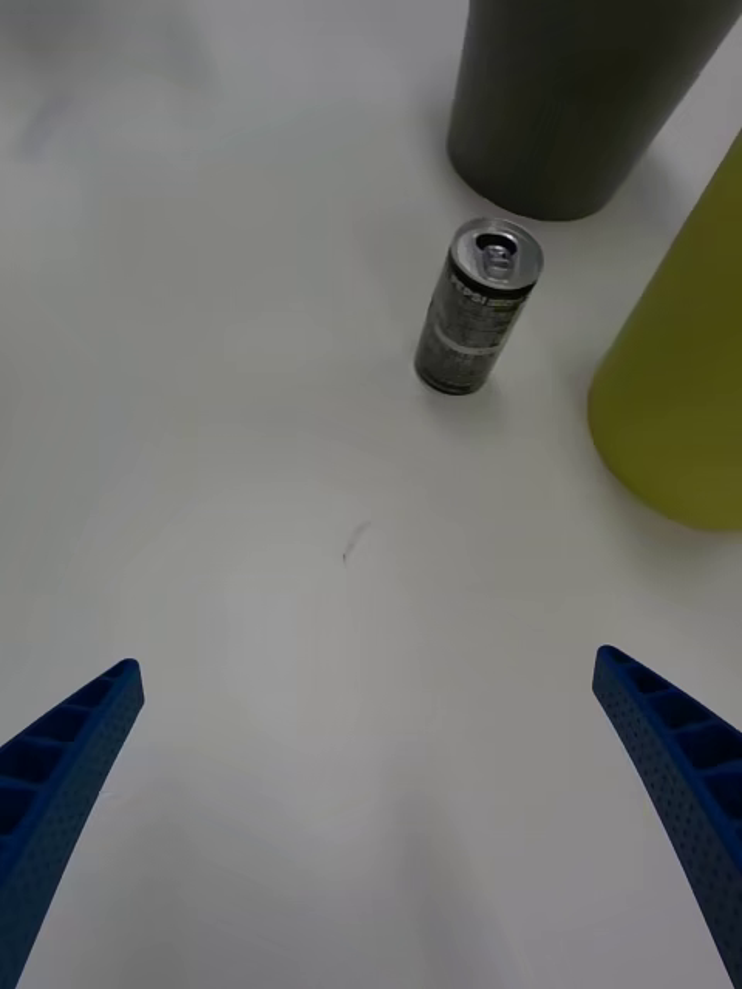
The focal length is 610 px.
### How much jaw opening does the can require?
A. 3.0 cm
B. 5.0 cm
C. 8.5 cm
B. 5.0 cm

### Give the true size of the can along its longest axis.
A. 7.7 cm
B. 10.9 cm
B. 10.9 cm

